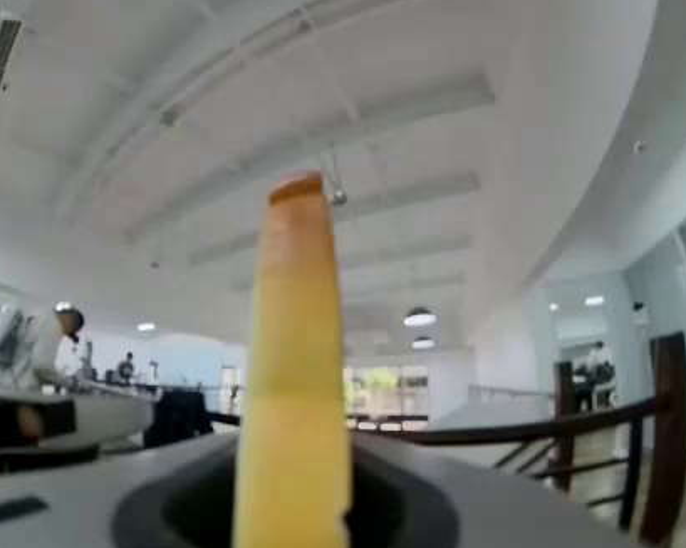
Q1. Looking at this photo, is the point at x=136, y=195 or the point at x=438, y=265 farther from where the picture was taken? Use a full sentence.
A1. Of the point at x=136, y=195 and the point at x=438, y=265, the more remote from the camera is the point at x=438, y=265.

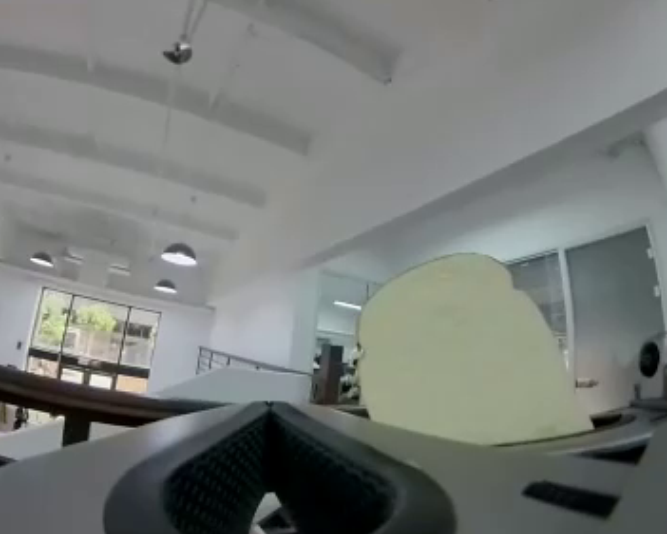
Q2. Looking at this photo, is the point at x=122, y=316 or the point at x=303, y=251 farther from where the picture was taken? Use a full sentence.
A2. Of the point at x=122, y=316 and the point at x=303, y=251, the more remote from the camera is the point at x=122, y=316.

